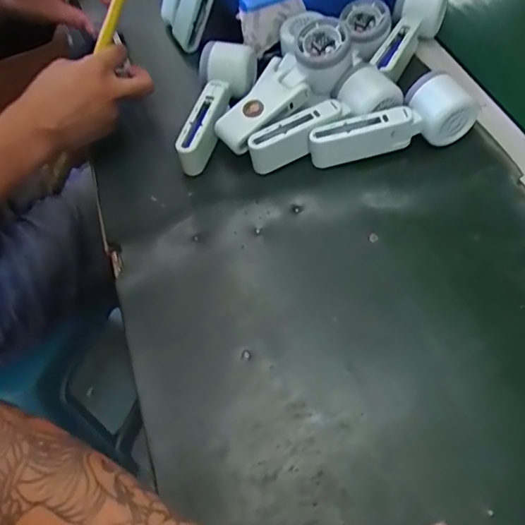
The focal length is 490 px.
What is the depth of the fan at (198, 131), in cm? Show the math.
Edges: (233, 42), (194, 176)
Real size ≈ 15.1 cm
Apparent size = √((233 - 194)² + (176 - 42)²) = 140 px
Distance from the camera = focal length × real size / apparent size = 490 × 15.1 / 140 = 52.9 cm
